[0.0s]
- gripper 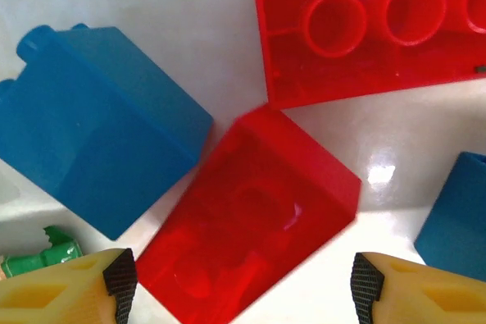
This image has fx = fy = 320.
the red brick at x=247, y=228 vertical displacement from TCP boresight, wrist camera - 21 millimeters up
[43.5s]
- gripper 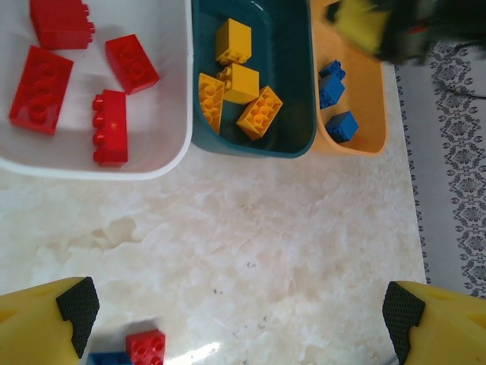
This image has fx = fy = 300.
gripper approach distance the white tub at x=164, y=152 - 197 millimeters
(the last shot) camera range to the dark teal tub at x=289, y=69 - 392 millimeters
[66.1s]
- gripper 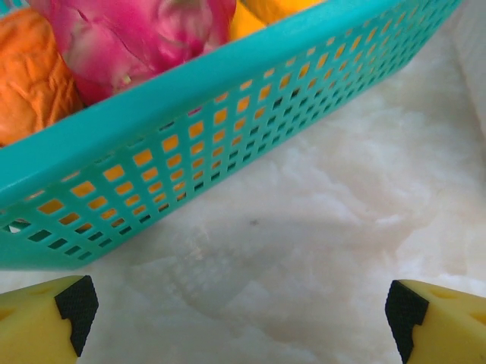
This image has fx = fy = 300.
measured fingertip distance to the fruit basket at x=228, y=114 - 63 millimeters
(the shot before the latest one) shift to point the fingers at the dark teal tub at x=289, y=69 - 64 millimeters right, 37 millimeters up
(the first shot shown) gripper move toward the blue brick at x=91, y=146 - 33 millimeters left, 42 millimeters up, 7 millimeters back
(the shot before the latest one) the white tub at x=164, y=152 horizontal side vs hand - left
